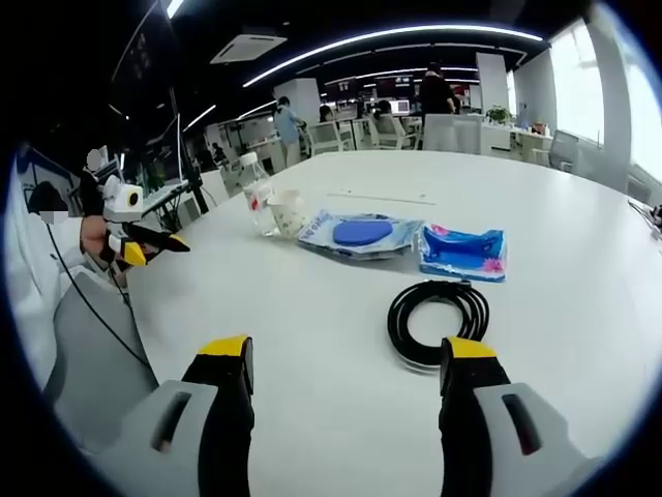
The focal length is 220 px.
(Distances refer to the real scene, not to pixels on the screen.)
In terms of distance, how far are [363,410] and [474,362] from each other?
0.14 m

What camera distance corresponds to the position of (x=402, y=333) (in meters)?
0.20

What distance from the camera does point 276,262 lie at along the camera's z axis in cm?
36.5

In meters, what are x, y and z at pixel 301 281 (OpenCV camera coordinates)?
(-0.061, 0.059, 0.315)

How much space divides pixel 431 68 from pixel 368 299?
3.05 meters

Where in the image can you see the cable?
(438, 321)

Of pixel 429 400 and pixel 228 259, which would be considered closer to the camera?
pixel 429 400

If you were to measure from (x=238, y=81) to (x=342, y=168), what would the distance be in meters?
5.12

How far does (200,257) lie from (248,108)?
5.76 m

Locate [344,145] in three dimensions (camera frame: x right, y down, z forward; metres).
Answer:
(0.035, -1.443, 3.068)

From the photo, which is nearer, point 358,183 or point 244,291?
point 244,291

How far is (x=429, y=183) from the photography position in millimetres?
560

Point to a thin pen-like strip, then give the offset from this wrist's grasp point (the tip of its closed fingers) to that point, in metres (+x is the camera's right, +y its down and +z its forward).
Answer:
(384, 198), offset (0.089, -0.159, 0.386)

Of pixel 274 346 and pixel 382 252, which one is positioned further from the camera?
pixel 382 252

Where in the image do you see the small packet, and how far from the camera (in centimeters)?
[463,252], 28.6 centimeters

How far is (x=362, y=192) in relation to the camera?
575mm

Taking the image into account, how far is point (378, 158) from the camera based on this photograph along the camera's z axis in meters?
0.89

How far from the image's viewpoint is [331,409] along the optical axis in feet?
0.51

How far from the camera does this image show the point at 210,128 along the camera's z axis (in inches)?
162.46

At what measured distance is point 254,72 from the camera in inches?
141.24
